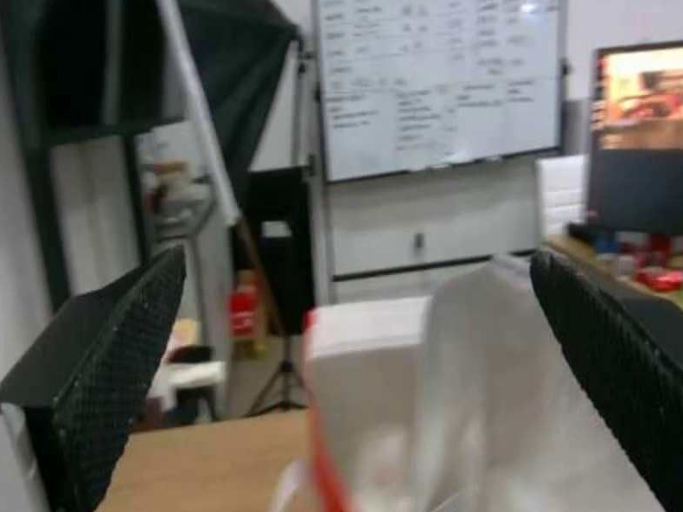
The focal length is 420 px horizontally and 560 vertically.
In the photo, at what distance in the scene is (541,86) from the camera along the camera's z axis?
257.4 centimetres

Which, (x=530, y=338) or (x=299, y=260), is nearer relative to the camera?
(x=530, y=338)

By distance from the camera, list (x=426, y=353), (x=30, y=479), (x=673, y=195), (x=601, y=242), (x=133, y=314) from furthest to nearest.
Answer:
(x=601, y=242) → (x=673, y=195) → (x=426, y=353) → (x=133, y=314) → (x=30, y=479)

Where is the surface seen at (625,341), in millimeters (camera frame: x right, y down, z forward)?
(58, 13, 88)

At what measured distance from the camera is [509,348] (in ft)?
1.354

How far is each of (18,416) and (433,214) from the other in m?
2.893

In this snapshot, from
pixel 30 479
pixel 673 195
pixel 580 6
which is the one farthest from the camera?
pixel 580 6

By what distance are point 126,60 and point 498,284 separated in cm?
93.3

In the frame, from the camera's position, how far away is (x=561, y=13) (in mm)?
2497

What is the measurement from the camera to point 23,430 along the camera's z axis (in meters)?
0.067

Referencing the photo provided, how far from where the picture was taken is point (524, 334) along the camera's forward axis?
0.401 metres

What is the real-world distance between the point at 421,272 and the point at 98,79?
2376 mm

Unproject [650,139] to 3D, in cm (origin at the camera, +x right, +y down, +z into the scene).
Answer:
(79.0, -22.5, 109.8)

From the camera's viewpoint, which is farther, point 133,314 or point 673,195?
point 673,195

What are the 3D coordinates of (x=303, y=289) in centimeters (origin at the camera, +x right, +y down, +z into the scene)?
(-26.8, 17.1, 286.3)

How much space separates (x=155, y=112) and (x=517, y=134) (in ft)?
7.270

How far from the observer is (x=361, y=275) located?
289.7 centimetres

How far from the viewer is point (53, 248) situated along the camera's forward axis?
0.788 m

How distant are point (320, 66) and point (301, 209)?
0.704 meters

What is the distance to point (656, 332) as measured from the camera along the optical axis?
0.085 metres

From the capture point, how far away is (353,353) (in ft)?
1.189

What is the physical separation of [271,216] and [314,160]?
0.394 m

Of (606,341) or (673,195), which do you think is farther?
(673,195)
